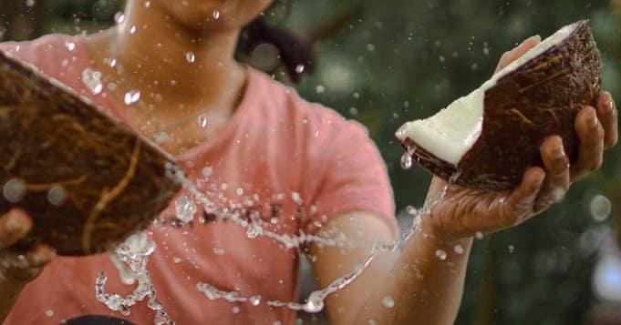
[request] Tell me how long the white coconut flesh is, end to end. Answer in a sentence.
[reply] It measures roughly 11.3 cm.
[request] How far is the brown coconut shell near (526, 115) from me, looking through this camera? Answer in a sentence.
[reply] I'd say 85.4 cm.
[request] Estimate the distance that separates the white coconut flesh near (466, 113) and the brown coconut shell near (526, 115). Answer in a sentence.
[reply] My estimate is 11.0 cm.
